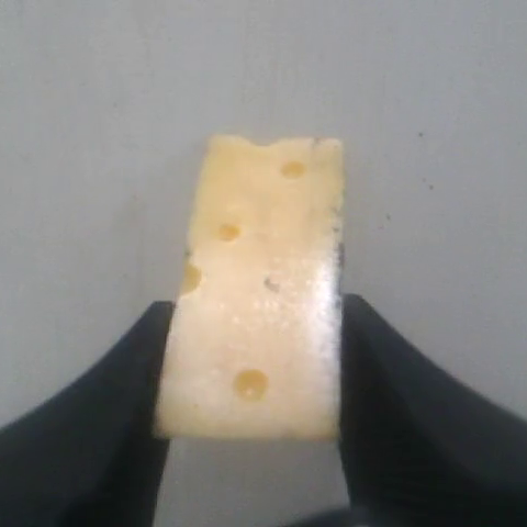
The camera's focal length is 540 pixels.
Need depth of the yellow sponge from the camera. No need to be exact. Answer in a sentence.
The yellow sponge sits about 11 cm away.
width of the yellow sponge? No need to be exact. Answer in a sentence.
I'd estimate 3 cm.
